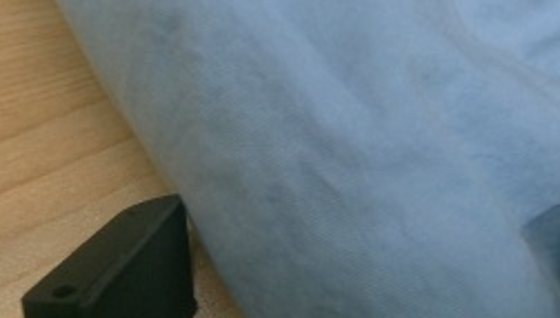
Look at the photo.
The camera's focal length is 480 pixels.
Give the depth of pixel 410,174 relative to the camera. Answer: approx. 0.070 m
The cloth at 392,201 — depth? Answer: approx. 0.068 m
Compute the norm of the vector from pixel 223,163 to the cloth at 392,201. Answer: approx. 0.027 m
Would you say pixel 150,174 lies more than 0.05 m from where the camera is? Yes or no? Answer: yes
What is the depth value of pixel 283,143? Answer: approx. 0.071 m
